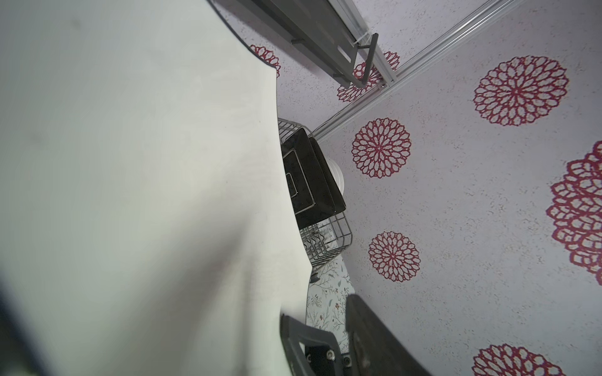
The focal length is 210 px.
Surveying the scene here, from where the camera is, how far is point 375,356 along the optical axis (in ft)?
0.217

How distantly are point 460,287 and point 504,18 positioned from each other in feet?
2.386

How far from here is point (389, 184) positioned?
773 mm

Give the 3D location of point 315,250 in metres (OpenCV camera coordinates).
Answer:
(0.111, 0.202, 0.710)

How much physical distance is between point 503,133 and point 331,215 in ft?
1.774

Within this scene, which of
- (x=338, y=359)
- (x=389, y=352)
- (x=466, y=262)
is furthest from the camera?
(x=466, y=262)

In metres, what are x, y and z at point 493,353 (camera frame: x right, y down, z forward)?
(0.616, 0.455, 0.614)

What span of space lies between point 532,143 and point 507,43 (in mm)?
262

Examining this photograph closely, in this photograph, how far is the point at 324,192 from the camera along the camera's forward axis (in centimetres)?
48.5

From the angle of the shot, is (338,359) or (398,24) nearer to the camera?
(338,359)

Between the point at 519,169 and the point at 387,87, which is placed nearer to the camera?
the point at 519,169

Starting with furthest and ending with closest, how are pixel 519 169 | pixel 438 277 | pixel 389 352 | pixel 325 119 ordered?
pixel 325 119, pixel 438 277, pixel 519 169, pixel 389 352

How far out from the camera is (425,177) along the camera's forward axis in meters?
0.703

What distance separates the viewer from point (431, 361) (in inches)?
27.91

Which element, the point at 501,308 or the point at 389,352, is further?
the point at 501,308

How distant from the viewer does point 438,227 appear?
683 mm

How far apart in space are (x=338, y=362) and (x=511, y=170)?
73.0 cm

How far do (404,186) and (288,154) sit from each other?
1.547 feet

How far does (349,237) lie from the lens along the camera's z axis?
2.854 feet

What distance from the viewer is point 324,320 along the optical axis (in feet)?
2.054

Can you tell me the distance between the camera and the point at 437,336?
27.44 inches

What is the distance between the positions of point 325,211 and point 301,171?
0.107m

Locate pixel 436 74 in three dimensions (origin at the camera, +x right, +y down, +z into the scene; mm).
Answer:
(494, -335, 671)
